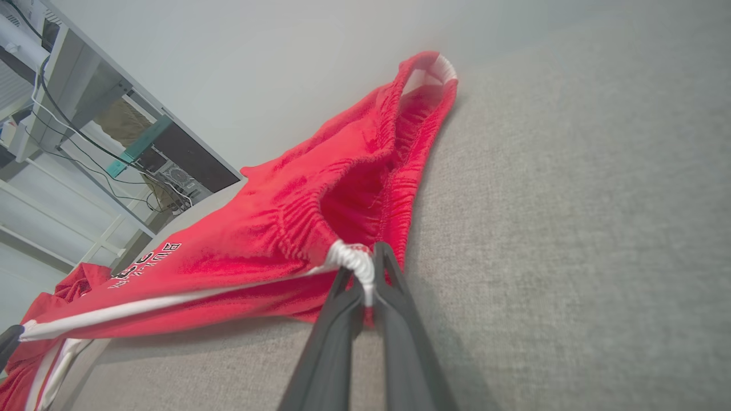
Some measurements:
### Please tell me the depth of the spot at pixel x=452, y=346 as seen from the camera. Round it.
3in

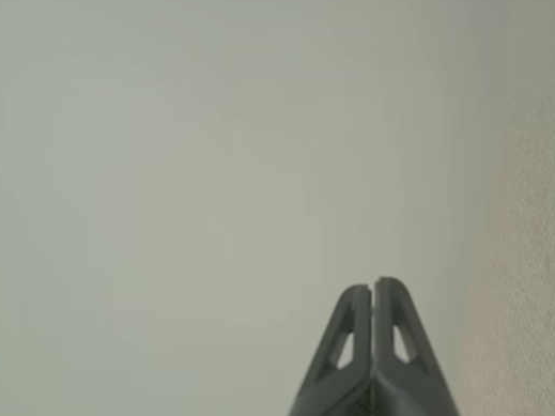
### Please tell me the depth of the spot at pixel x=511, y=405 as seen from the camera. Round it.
13in

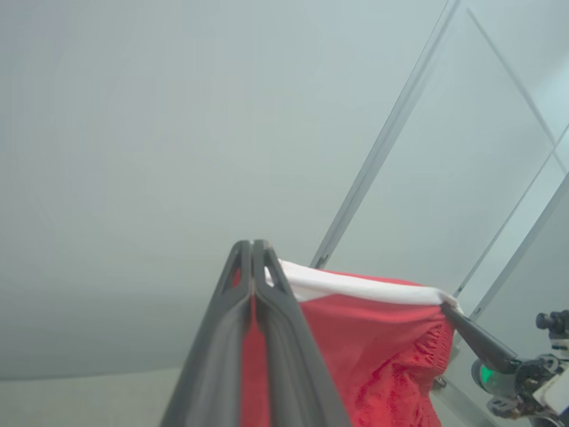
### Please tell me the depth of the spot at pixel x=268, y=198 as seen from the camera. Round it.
26in

